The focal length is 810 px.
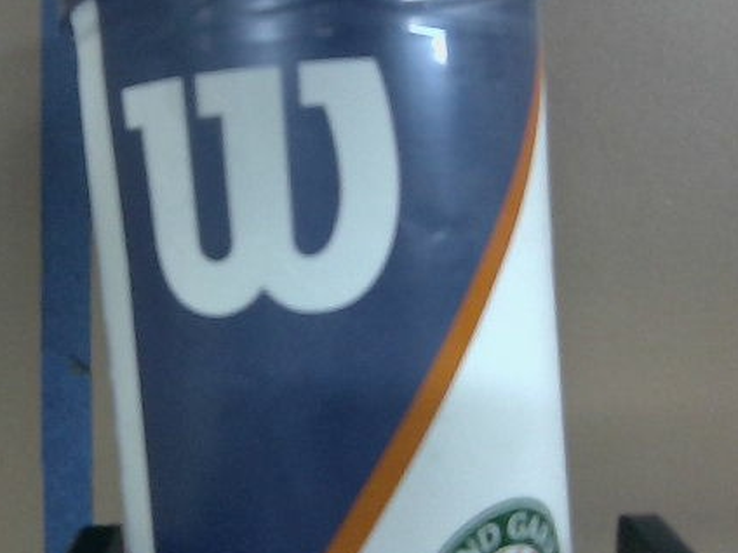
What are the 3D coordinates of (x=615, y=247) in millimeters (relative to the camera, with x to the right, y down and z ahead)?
(57, -7, 194)

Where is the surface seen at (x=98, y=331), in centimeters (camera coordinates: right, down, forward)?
(-5.6, 1.1, 16.5)

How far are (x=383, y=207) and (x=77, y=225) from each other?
3.44 inches

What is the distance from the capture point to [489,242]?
107 millimetres

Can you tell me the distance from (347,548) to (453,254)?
40 millimetres

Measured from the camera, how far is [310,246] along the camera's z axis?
99 mm

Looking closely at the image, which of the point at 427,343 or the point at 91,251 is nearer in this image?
the point at 427,343

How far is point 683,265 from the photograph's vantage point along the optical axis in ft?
0.652

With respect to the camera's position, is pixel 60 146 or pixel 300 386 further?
pixel 60 146

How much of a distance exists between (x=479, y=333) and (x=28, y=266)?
9.9 cm

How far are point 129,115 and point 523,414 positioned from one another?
0.219 feet

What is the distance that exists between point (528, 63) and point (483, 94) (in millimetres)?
13

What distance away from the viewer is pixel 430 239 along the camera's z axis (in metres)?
0.102

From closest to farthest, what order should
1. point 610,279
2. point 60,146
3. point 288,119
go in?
point 288,119 → point 60,146 → point 610,279

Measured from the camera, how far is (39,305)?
161 mm

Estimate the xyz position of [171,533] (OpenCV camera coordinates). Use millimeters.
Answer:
(-27, 35, 111)

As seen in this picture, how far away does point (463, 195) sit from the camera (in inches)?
4.11

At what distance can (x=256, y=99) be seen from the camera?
0.097 m

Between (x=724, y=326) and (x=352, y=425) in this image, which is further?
(x=724, y=326)

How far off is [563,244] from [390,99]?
10.2cm

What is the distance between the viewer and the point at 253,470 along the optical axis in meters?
0.103

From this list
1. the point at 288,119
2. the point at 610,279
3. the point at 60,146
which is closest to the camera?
the point at 288,119

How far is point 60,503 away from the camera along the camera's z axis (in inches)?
6.54
